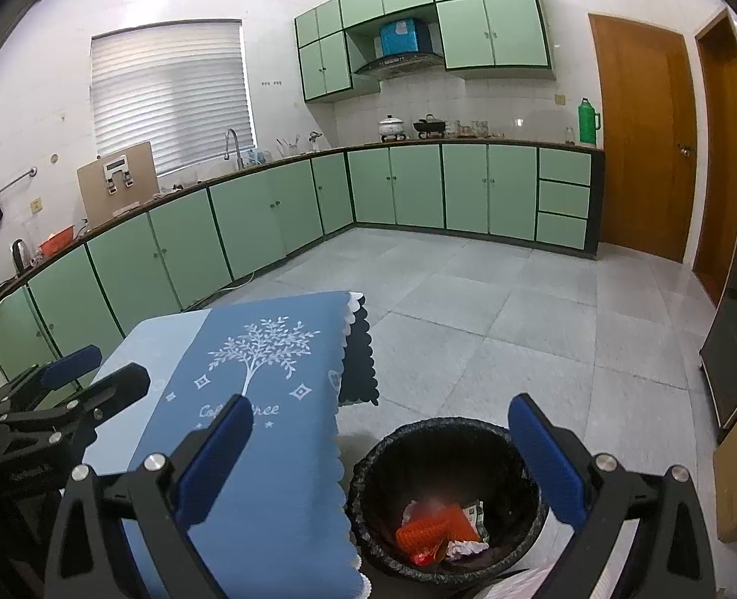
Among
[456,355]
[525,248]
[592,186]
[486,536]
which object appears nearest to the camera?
[486,536]

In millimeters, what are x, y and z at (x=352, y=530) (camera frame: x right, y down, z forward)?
(-31, 370, 395)

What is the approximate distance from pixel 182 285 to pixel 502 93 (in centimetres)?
278.0

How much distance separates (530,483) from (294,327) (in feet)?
1.68

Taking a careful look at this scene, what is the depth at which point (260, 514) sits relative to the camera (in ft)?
0.81

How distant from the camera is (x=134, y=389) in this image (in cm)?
11.5

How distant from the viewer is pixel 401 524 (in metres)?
0.53

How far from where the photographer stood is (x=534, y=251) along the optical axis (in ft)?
6.33

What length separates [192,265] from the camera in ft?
5.70

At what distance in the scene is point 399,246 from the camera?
90.43 inches

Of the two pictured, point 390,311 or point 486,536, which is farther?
point 390,311

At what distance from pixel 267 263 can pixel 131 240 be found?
1029 mm

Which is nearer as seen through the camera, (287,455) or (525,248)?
(287,455)

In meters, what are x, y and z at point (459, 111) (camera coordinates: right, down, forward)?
(0.769, -1.643, 2.253)

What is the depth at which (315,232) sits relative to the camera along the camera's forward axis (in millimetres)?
2513

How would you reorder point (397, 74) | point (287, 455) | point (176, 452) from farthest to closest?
point (397, 74)
point (287, 455)
point (176, 452)

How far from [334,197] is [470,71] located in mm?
1571

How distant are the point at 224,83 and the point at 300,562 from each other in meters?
2.96

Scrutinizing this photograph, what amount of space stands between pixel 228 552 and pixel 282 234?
2.24m

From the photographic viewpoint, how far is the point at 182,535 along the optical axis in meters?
0.04

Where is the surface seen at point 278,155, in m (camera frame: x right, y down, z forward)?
(-0.839, -1.334, 2.561)

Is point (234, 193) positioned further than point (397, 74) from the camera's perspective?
No

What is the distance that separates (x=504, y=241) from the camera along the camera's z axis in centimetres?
210.2
